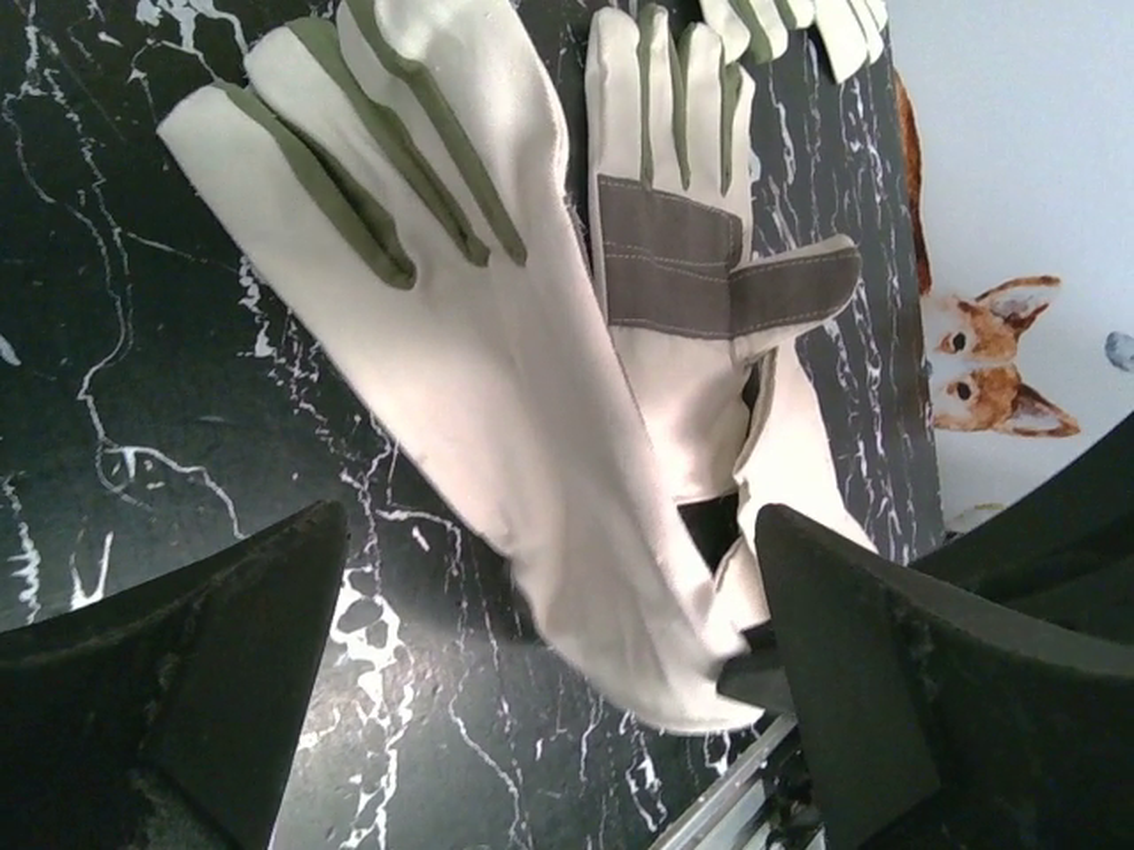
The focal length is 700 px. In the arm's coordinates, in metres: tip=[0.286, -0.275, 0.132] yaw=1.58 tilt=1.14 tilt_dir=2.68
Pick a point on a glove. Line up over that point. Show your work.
Glove: at (383, 172)
Going straight down, the gripper lands at: (304, 502)
Gap right in the picture: about 0.001 m
Gap up in the picture: about 0.101 m
Picture right, in the arm's axes = (cos(yaw), sin(yaw)) = (cos(1.58), sin(1.58)) = (-0.009, 1.000)
Picture up, in the arm's axes = (-sin(yaw), cos(yaw)) = (-1.000, -0.009)
Move = gap right * picture right + gap up * picture up = 0.001 * (-0.009, 1.000) + 0.101 * (-1.000, -0.009) = (-0.101, 0.000) m
Target = tip + move = (0.286, -0.275) + (-0.101, 0.000) = (0.185, -0.275) m
Distance to move = sqrt((-0.101)^2 + 0.000^2) = 0.101 m
Lined up before the move (within 0.02 m)? 0.101 >= 0.02, so no
